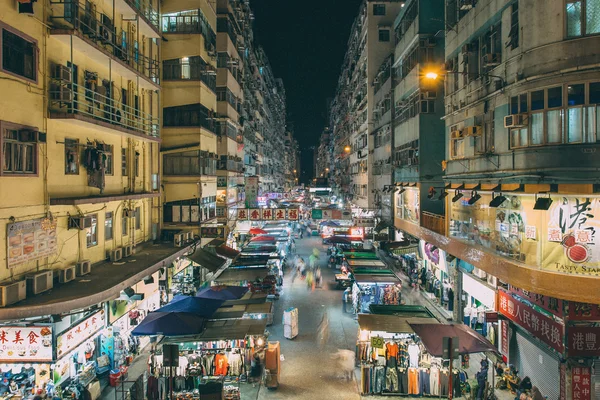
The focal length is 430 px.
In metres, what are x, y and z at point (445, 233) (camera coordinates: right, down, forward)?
(7.87, 1.81, 23.31)

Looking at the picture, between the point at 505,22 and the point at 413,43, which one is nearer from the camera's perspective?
the point at 505,22

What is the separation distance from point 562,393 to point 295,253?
39889 mm

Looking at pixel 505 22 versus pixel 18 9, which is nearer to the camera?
pixel 18 9

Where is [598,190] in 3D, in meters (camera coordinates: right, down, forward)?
(8.71, -0.28, 12.58)

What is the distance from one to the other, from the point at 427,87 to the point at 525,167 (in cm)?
1559

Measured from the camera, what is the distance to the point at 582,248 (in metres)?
12.9

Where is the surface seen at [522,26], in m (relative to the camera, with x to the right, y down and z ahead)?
(7.67, -5.98, 14.87)

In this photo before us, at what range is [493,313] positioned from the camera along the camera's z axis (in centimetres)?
1819

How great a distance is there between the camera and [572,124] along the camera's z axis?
13.3m

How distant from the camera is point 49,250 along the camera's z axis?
14.7 meters

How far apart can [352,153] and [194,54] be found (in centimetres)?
3957

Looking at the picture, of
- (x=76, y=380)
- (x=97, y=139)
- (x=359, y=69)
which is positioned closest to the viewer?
(x=76, y=380)

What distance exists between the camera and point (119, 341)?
18297mm

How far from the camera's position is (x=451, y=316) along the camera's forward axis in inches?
985

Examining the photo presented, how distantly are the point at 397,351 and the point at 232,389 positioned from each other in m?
6.33

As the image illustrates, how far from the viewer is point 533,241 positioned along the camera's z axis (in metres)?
14.1

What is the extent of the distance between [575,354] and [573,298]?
6.26 ft

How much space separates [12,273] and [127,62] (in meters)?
12.4

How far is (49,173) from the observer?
49.2 ft

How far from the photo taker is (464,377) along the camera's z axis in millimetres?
15812

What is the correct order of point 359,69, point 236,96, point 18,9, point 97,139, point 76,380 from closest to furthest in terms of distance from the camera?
point 18,9 < point 76,380 < point 97,139 < point 236,96 < point 359,69

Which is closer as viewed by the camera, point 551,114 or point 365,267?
point 551,114
